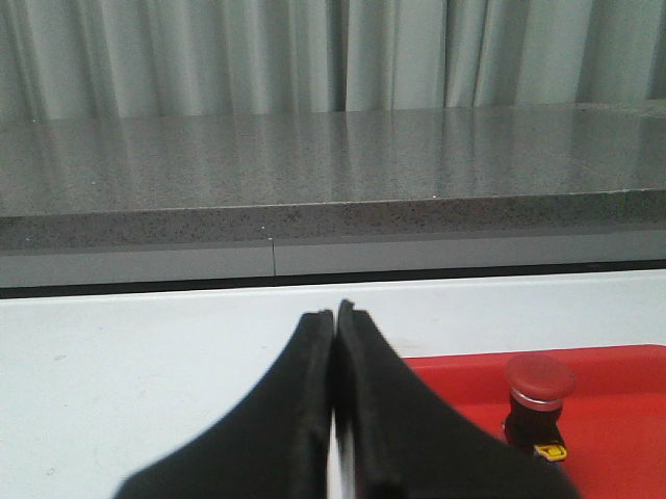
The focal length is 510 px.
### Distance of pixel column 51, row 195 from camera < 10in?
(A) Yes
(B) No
B

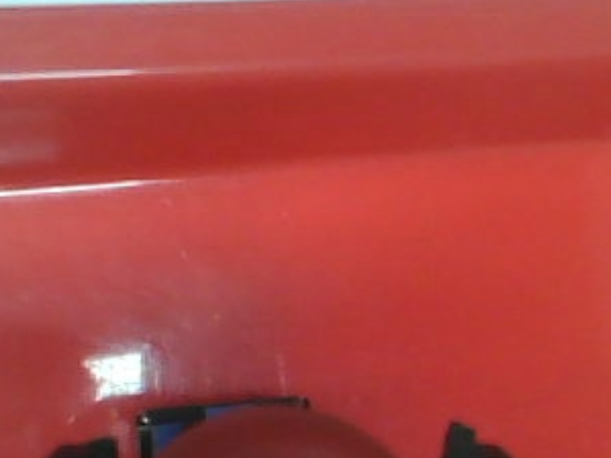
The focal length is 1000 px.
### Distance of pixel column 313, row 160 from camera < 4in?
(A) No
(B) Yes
A

